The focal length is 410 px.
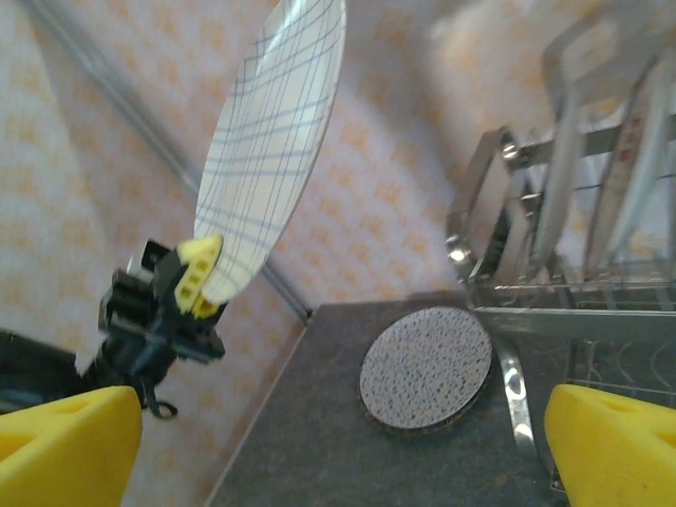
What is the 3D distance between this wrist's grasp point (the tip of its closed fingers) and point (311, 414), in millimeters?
809

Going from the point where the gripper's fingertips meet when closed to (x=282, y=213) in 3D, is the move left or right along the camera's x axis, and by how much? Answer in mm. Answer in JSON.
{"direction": "left", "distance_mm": 37}

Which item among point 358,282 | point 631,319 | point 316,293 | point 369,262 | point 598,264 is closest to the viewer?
point 631,319

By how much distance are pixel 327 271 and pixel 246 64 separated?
0.66m

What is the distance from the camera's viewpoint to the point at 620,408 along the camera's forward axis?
7.9 centimetres

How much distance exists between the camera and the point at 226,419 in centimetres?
94.0

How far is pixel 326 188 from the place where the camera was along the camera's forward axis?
0.81 m

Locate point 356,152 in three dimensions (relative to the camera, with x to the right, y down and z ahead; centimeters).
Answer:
(2.4, -16.9, 71.7)

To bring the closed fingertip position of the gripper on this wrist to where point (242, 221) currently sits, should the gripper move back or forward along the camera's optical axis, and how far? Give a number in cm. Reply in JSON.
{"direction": "forward", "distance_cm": 22.3}

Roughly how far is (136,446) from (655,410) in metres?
0.11

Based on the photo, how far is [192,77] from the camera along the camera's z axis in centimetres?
74.8

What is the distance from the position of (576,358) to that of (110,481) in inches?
25.59

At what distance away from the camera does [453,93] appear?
57.3cm

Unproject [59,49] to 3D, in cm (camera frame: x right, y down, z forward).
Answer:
(-52.5, -37.3, 75.9)

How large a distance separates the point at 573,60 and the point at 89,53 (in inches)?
32.47

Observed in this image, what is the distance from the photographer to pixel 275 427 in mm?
866

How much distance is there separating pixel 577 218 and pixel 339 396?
54.4cm

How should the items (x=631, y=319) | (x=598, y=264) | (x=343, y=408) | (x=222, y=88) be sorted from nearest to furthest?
(x=631, y=319), (x=598, y=264), (x=222, y=88), (x=343, y=408)

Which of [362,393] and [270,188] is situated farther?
[362,393]

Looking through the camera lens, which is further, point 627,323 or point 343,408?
point 343,408

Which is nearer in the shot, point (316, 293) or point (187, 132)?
point (187, 132)

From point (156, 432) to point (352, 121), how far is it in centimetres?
70.8

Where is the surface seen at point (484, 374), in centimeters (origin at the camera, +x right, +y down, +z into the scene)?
(23.1, 20.3, 67.0)

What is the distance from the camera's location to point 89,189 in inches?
30.39

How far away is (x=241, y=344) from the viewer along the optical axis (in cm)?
99.3

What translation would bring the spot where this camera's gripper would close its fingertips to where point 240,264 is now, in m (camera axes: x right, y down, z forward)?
(-0.074, -0.025, 0.204)

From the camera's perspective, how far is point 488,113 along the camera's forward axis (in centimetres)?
57.2
